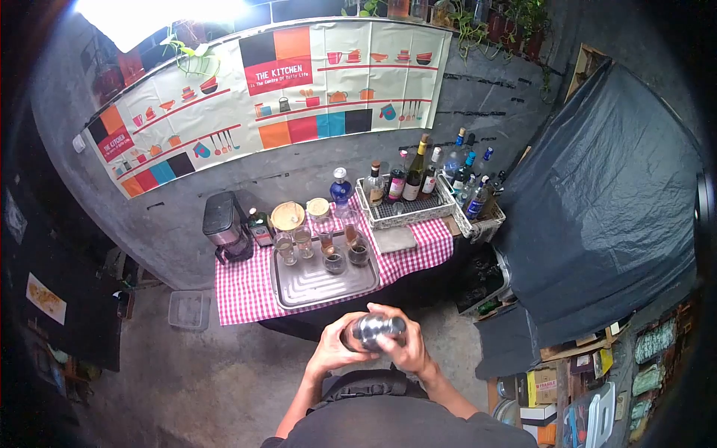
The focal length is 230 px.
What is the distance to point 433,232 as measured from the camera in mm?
988

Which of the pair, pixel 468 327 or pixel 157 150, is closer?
pixel 157 150

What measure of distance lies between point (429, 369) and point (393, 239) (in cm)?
65.8

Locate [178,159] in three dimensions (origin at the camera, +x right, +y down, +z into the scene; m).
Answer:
(-0.703, -0.254, 0.661)

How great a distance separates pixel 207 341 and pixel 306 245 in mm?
1245

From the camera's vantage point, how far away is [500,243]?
3.565 feet

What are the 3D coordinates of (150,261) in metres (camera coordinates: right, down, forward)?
(-1.296, 0.223, 0.965)

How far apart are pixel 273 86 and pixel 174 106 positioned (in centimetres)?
36.3

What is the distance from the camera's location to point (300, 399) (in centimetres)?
35.3

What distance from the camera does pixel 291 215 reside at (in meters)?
1.009

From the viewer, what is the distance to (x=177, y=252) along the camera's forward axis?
990mm

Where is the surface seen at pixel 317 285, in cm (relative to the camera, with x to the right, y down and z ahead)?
(-17.0, 24.5, 89.7)

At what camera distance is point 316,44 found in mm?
536

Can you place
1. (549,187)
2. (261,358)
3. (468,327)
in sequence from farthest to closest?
(468,327), (261,358), (549,187)

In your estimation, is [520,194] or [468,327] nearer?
[520,194]

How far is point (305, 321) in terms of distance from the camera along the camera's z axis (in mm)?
877

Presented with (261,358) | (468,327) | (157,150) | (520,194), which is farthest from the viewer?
(468,327)

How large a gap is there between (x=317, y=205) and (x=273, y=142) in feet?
1.186

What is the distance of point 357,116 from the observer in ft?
2.616

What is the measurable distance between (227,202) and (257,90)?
434 millimetres

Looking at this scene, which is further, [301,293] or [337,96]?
[301,293]

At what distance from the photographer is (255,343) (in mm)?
1319

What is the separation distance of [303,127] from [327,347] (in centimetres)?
72.1
